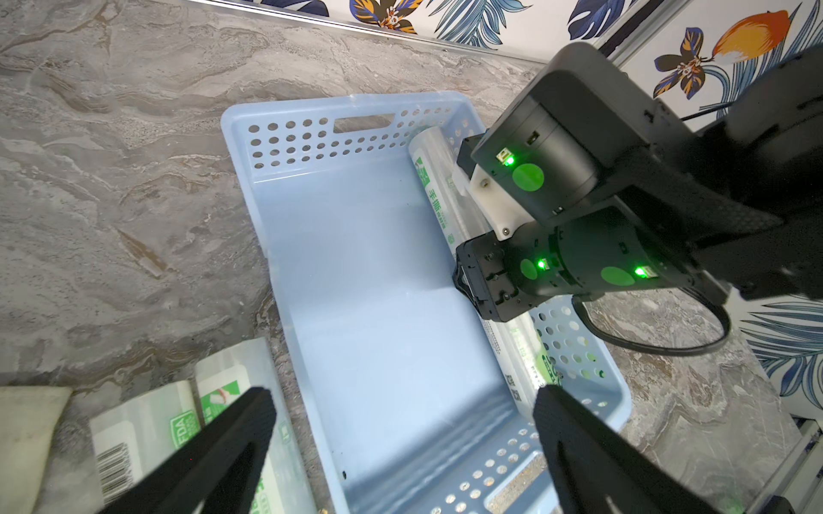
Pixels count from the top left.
> how far forward along the gripper's axis is the basket @ [424, 437] relative to the finger tips
A. 0.05 m B. 0.03 m C. 0.02 m D. 0.10 m
D.
> To get the tool pointing straight at the basket @ [424, 437], which way do I go and by how much?
A. right by 0.02 m, up by 0.18 m B. right by 0.02 m, down by 0.18 m
B.
